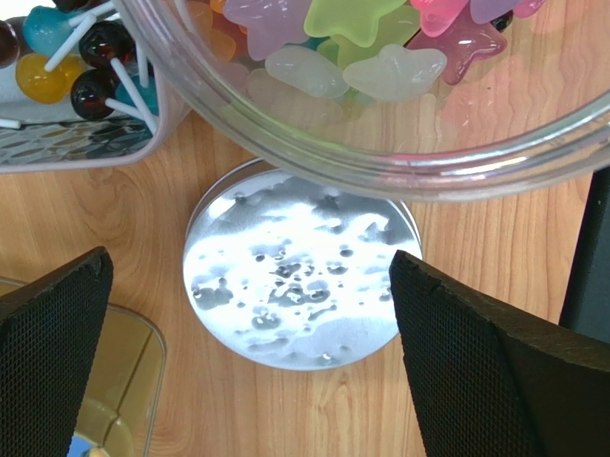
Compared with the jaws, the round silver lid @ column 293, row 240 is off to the right.
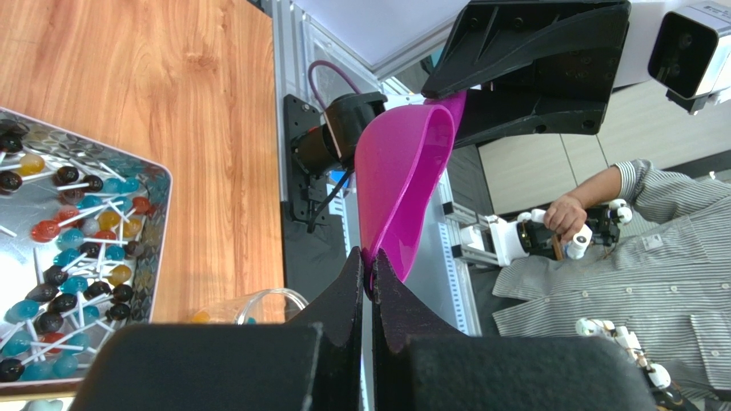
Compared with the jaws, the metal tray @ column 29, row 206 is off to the left.
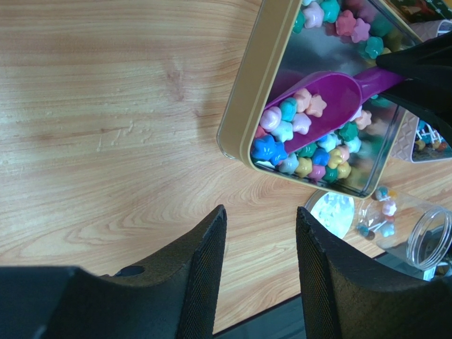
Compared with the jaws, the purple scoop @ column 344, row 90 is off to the right.
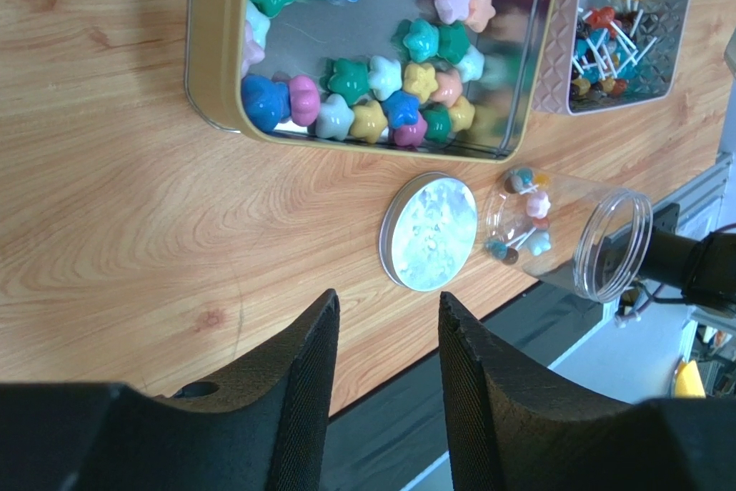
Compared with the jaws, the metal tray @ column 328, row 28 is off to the left.
